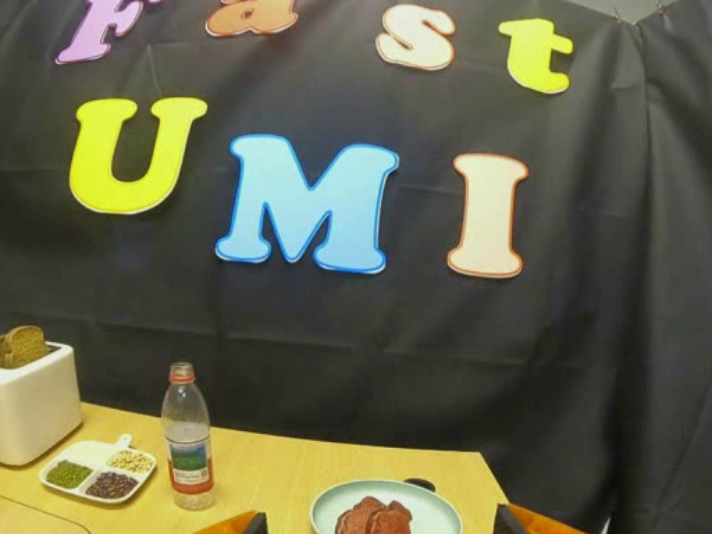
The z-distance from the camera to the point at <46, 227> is 88.0 centimetres.
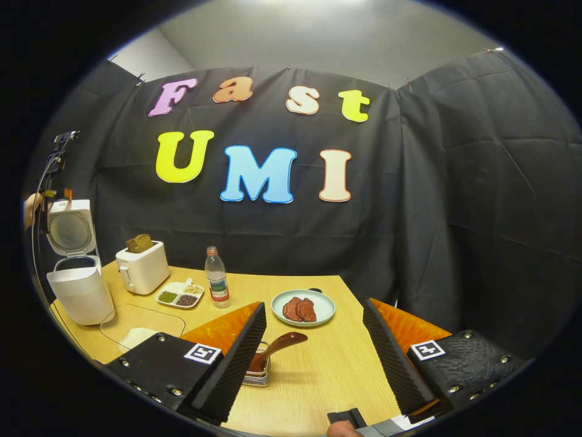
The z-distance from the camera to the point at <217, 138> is 85.8 centimetres.
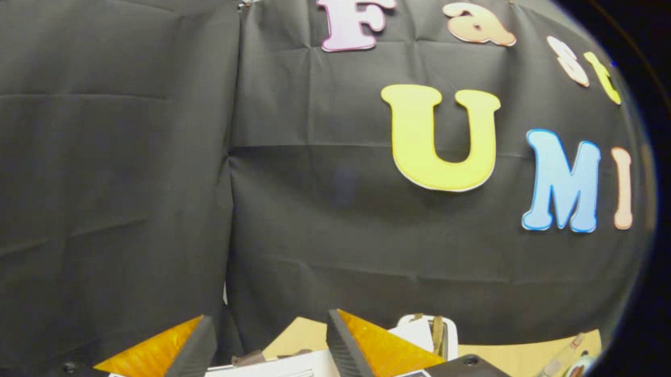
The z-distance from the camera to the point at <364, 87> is 72.0 centimetres.
